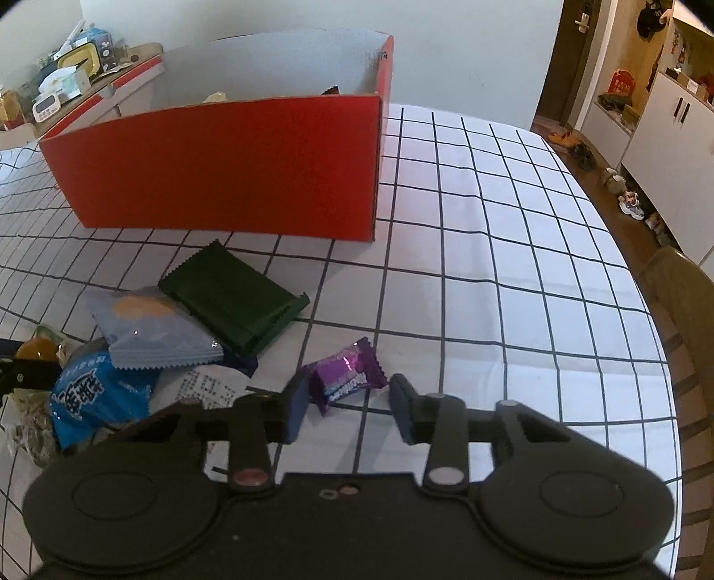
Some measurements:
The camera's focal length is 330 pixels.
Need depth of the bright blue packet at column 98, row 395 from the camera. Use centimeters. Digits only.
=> 12.0
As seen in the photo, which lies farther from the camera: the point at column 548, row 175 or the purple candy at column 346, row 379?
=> point at column 548, row 175
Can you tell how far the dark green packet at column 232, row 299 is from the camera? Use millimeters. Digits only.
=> 186
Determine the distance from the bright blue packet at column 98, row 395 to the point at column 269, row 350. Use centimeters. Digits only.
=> 9.8
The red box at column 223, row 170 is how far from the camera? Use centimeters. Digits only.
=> 18.1
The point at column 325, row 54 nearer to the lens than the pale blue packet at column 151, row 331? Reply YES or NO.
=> NO
